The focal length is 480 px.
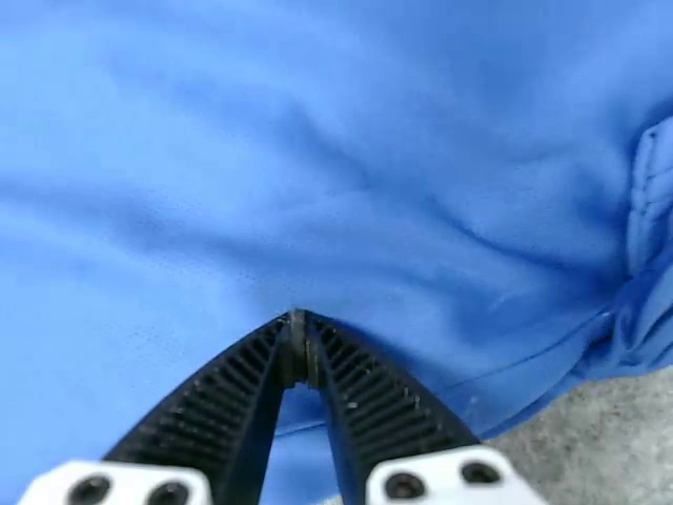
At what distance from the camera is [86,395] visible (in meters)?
0.14

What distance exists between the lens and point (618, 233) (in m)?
0.12

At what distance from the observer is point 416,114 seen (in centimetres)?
12.3

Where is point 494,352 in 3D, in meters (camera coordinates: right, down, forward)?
(0.045, 0.028, 0.126)

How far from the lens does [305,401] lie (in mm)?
130

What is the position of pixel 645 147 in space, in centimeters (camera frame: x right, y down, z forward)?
(7.9, -2.5, 11.8)

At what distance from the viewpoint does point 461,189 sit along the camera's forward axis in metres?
0.13

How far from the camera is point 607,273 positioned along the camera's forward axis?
0.13m

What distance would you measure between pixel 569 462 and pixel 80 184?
6.26 inches

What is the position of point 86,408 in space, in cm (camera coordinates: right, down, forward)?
(-6.8, 4.6, 13.7)

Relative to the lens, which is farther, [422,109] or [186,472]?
[422,109]

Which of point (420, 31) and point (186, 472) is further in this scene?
point (420, 31)

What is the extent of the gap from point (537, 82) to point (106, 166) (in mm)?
116

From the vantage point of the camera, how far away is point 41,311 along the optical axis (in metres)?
0.14

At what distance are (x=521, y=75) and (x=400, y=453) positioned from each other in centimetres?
9.6

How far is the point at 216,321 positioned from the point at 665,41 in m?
0.14

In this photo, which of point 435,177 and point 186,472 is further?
point 435,177

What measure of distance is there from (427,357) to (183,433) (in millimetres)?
66

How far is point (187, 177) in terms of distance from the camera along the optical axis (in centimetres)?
13.0

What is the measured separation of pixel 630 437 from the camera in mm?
138
